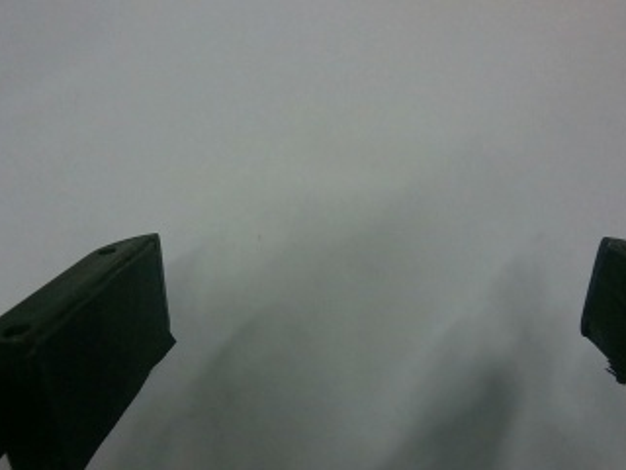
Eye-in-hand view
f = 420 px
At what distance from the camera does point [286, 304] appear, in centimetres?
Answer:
11.8 centimetres, roughly.
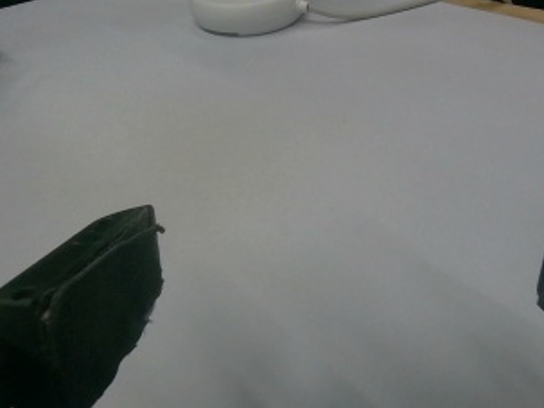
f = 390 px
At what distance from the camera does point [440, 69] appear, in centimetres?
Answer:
29.7 centimetres, roughly.
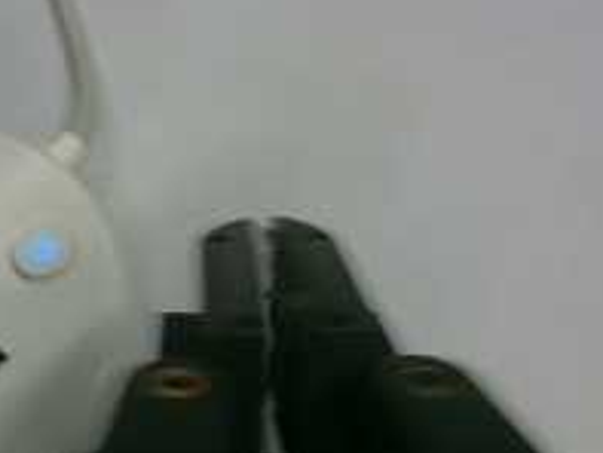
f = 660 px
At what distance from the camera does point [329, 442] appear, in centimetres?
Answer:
7.9 centimetres, roughly.
